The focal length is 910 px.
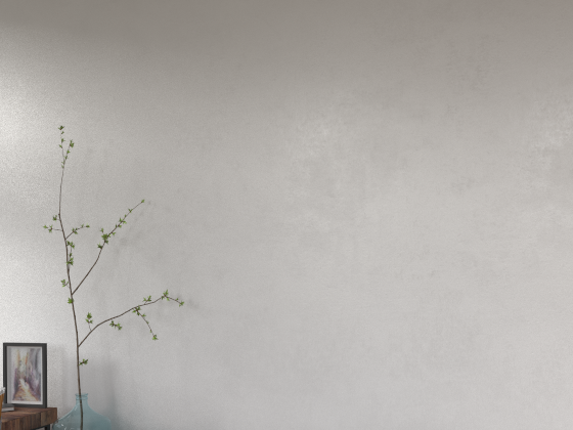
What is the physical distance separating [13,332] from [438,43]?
9.92 ft

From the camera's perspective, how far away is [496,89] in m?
4.61

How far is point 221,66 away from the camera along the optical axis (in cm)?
515

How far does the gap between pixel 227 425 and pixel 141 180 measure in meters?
1.48

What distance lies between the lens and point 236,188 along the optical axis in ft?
16.7

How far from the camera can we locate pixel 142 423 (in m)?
5.22

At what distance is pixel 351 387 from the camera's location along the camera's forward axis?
480 cm

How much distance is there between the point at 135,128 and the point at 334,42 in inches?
49.9

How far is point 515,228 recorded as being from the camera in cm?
454

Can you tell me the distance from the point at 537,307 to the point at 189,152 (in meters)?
2.11

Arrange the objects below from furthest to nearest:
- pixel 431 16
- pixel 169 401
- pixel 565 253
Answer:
pixel 169 401, pixel 431 16, pixel 565 253

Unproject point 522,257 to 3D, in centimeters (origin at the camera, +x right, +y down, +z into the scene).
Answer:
(119, 21, 452)

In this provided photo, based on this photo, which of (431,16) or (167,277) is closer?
(431,16)

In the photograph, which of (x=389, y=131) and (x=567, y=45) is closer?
(x=567, y=45)

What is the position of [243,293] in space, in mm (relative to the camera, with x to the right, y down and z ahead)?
(-240, 435, 5038)

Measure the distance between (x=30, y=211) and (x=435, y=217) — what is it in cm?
246

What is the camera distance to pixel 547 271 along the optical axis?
4476mm

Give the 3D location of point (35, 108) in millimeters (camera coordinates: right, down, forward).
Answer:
(-1500, -637, 5559)

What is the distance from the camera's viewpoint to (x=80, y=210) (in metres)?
5.42

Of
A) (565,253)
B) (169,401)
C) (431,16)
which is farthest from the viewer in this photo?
(169,401)

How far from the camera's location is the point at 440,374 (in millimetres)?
4637

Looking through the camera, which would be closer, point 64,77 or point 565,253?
point 565,253

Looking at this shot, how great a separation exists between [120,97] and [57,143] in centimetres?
49
